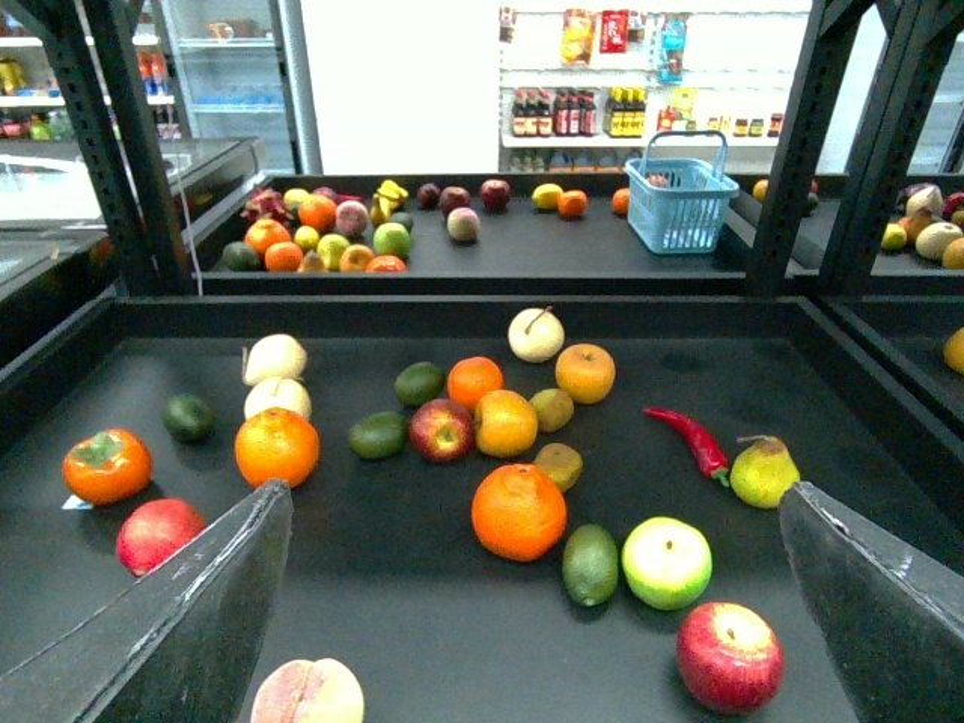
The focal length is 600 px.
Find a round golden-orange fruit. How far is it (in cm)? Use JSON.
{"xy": [508, 424], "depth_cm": 75.4}
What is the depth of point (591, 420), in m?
0.838
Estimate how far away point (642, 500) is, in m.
0.702
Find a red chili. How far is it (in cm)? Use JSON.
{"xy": [687, 437], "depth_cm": 79.0}
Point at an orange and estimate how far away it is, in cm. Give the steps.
Location: (517, 511)
Edge pixels: (484, 479), (553, 547)
Apparent size = sqrt((553 - 484)**2 + (547 - 479)**2) = 97 px
Real size ~ 9.8 cm
Depth = focal length * real size / apparent size = 600 * 9.8 / 97 = 60.6 cm
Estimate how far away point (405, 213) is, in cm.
170.8
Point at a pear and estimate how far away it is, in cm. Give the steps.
Location: (765, 469)
Edge pixels: (741, 501), (785, 445)
Apparent size = sqrt((785 - 741)**2 + (501 - 445)**2) = 71 px
Real size ~ 8.1 cm
Depth = focal length * real size / apparent size = 600 * 8.1 / 71 = 68.5 cm
